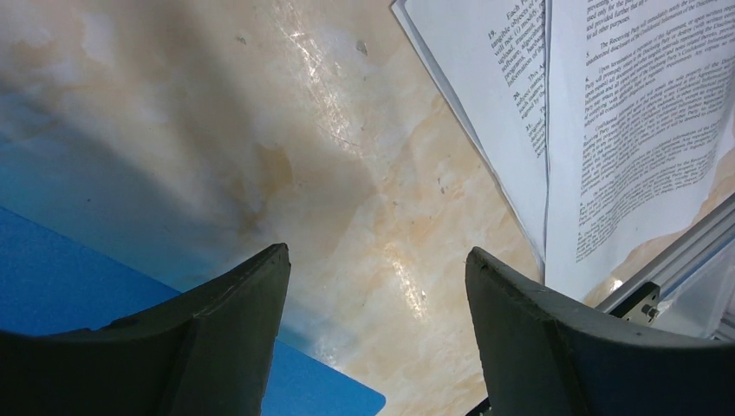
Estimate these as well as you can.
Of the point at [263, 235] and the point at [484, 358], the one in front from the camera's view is the point at [484, 358].
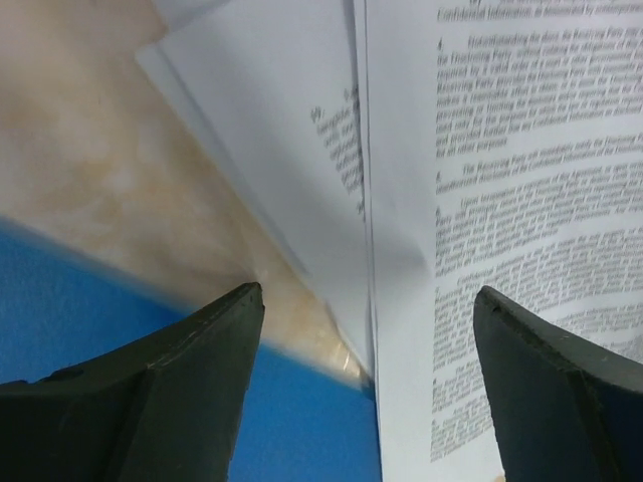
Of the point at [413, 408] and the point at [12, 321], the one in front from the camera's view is the point at [12, 321].
